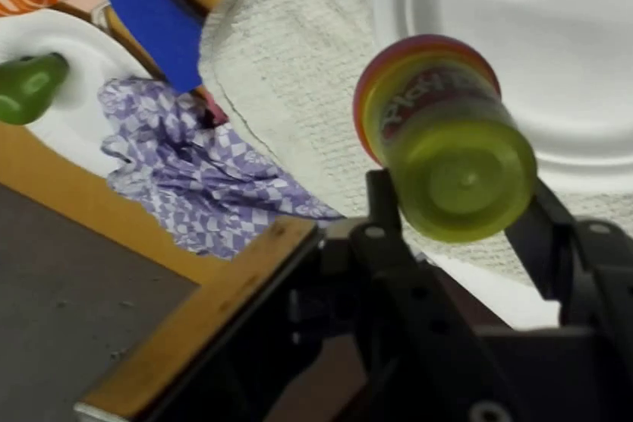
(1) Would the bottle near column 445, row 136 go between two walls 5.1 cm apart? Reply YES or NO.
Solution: YES
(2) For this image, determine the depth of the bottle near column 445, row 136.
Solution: around 5.3 in
